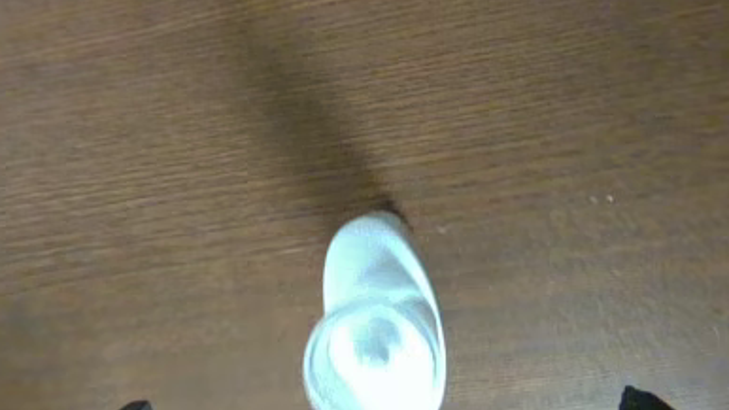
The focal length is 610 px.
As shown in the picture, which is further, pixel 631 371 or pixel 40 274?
pixel 40 274

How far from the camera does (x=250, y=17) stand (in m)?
0.271

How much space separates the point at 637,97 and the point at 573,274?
79mm

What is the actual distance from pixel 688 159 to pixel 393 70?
5.09 inches

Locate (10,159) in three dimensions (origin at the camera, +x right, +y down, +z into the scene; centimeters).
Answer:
(-16.3, -2.1, 28.1)

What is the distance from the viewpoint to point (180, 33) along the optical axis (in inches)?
10.76

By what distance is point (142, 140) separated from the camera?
0.903 feet

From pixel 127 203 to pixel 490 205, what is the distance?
0.529 feet

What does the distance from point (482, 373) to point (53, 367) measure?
19.5 cm

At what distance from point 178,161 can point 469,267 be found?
5.38 inches

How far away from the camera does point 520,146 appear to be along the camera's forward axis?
261 millimetres

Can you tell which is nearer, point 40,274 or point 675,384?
point 675,384

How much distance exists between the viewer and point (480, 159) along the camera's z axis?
0.263 meters

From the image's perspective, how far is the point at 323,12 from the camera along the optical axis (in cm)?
26.8

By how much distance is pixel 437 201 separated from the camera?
26.5cm

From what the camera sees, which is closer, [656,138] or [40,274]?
[656,138]

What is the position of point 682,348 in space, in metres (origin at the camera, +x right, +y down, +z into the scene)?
(0.134, 0.061, 0.257)

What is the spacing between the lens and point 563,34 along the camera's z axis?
0.851 feet

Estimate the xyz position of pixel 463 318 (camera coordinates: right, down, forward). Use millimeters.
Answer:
(43, 49, 264)

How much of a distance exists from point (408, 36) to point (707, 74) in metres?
0.125

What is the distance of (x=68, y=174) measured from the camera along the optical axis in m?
0.278
